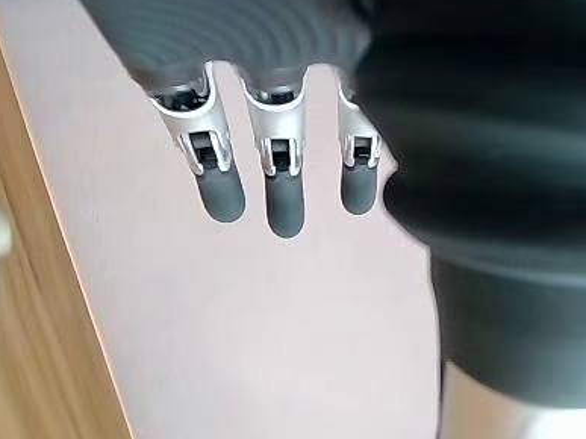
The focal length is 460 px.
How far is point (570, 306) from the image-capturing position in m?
0.052

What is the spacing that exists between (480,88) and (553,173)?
0.013m

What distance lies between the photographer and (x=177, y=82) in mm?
90

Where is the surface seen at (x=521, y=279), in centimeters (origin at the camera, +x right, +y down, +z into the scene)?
(2.9, 0.7, 5.5)

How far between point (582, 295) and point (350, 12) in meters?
0.046

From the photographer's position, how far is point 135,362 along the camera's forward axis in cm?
20.7

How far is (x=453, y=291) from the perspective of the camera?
2.49 inches

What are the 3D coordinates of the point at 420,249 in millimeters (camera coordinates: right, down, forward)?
(83, 19, 289)

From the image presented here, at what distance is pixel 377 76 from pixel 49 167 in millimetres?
179

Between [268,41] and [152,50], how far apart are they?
19mm

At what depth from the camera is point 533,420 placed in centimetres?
6.0

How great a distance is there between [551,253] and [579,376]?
0.056ft

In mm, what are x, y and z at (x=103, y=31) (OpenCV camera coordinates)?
(-28, -28, 76)

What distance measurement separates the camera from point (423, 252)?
0.949 feet

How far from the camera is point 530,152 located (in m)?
0.052

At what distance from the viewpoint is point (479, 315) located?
6.0 cm

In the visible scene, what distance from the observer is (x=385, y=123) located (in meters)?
0.062
